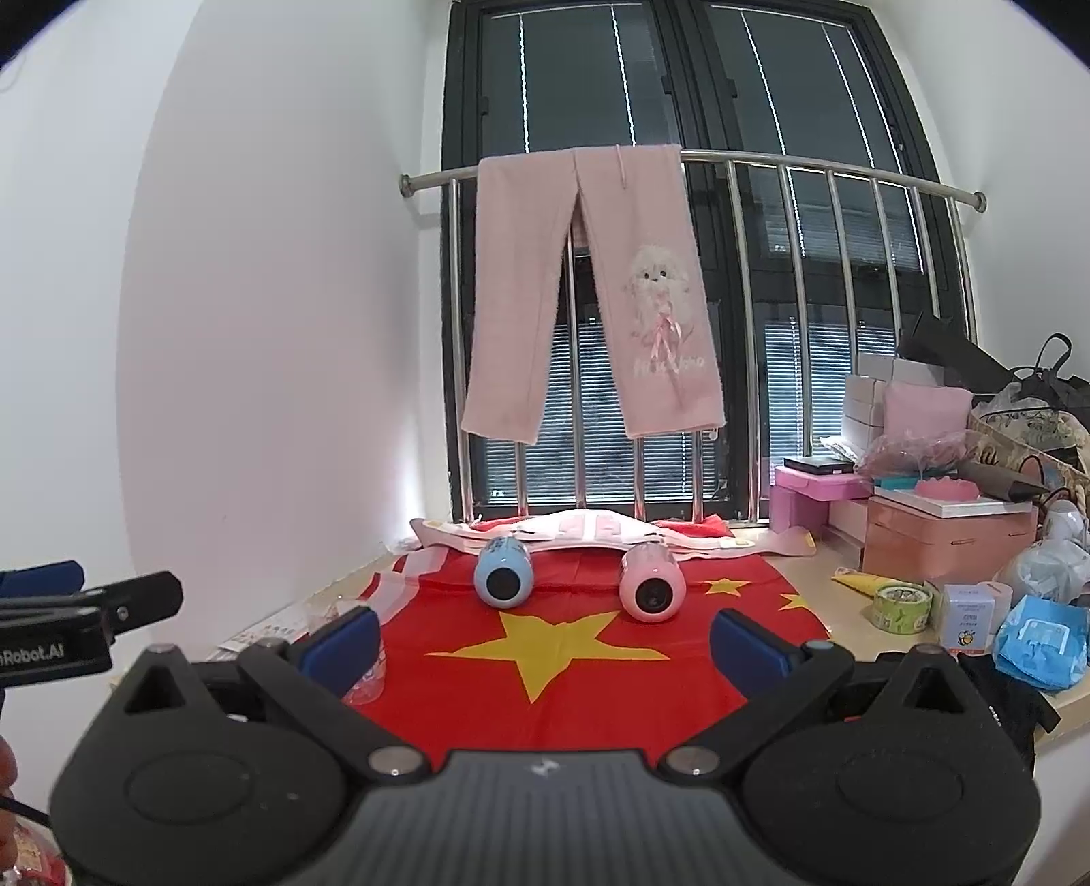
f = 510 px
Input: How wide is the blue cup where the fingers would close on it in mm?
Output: 77 mm
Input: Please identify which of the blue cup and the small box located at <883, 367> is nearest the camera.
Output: the blue cup
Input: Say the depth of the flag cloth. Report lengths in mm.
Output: 473 mm
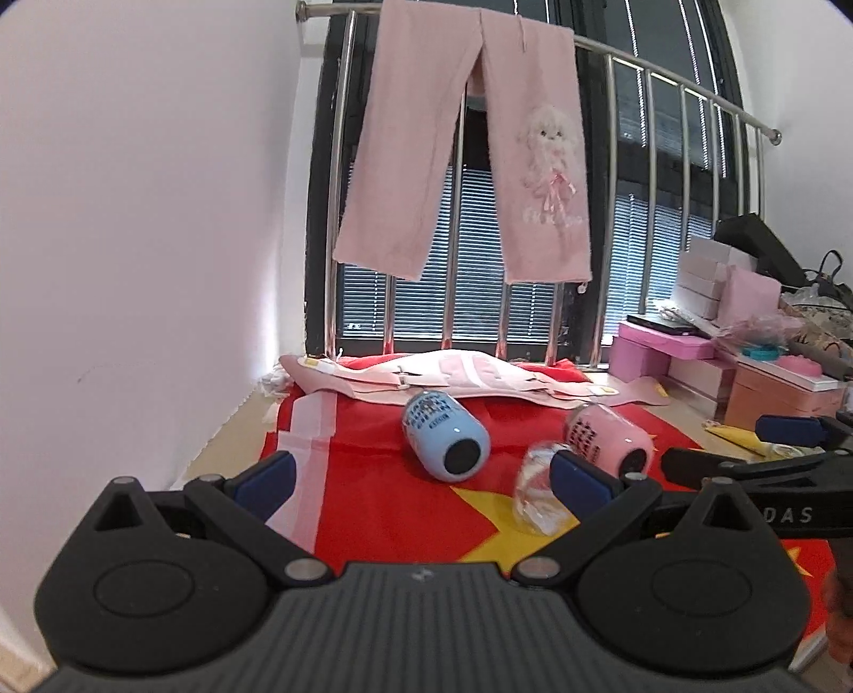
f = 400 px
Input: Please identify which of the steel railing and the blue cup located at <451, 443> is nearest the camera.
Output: the blue cup
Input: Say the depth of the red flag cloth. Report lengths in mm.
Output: 390 mm
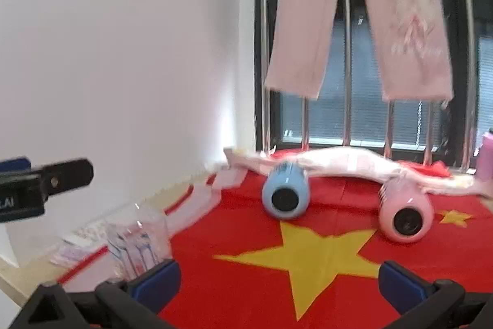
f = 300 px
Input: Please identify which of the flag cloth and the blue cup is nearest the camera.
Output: the flag cloth
